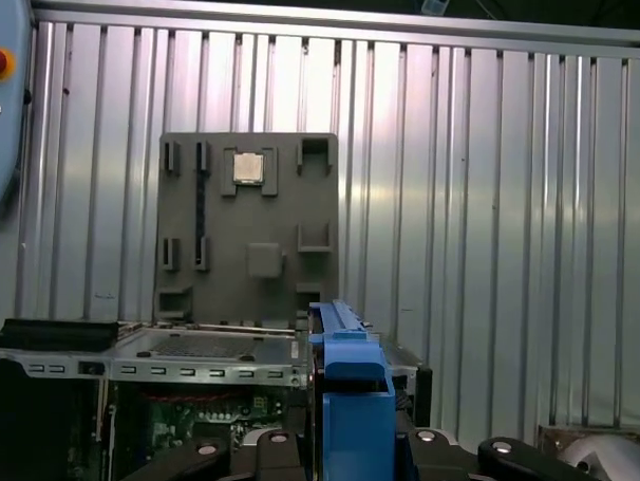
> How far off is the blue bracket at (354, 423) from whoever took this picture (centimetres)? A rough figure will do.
Looks like 12 centimetres.
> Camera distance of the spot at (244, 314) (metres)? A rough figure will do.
That's 0.48 metres.
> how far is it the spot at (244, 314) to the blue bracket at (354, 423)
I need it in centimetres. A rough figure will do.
Straight line: 38 centimetres.
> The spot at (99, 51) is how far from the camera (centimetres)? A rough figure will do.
It's roughly 50 centimetres from the lens.
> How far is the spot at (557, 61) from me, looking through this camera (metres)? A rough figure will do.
Looks like 0.52 metres.
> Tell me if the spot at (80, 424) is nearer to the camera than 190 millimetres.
no
